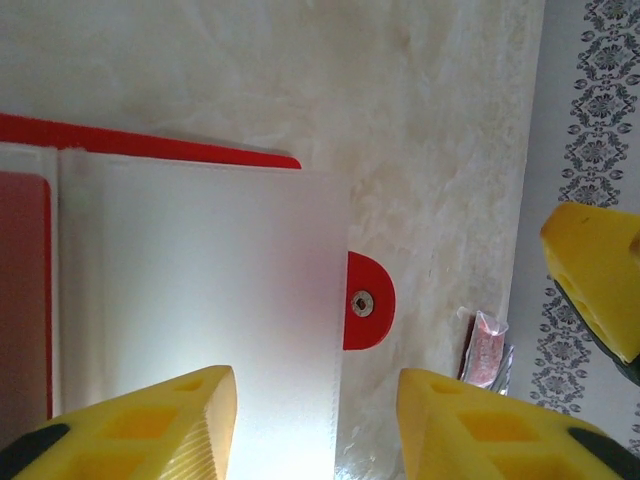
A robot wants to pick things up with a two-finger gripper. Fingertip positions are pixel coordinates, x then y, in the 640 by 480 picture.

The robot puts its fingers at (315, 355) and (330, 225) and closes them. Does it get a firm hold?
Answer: Yes

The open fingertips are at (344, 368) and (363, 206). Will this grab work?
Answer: No

